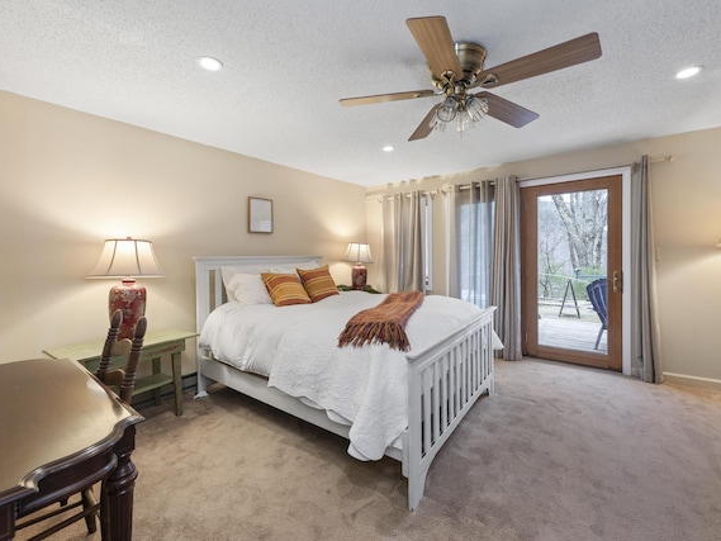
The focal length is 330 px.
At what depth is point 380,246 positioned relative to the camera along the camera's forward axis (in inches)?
204

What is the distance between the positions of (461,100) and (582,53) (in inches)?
23.3

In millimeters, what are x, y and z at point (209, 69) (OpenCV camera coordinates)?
(-919, -1232, 2044)

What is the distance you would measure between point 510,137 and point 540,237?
1.33 meters

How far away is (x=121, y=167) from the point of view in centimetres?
280

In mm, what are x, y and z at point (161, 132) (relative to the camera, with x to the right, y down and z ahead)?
(-1793, -1248, 3032)

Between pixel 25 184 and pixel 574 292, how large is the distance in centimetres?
501

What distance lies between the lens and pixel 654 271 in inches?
124

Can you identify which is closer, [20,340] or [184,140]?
[20,340]

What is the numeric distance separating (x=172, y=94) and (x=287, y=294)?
1.71 m

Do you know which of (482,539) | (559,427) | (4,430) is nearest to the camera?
(4,430)

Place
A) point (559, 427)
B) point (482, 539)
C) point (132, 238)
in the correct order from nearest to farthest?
1. point (482, 539)
2. point (559, 427)
3. point (132, 238)

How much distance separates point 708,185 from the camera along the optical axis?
2.96 meters

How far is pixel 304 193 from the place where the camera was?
4356mm

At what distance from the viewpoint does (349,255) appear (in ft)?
15.5

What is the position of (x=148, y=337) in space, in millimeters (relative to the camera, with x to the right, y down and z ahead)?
(-1664, 528, 2648)

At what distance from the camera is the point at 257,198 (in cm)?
378

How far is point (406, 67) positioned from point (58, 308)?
9.81 ft

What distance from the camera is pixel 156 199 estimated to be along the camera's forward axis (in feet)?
9.88

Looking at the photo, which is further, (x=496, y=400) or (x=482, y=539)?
(x=496, y=400)

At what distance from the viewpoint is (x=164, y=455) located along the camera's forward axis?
2137 millimetres

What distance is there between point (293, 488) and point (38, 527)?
118 centimetres

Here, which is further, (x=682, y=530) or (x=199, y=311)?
(x=199, y=311)
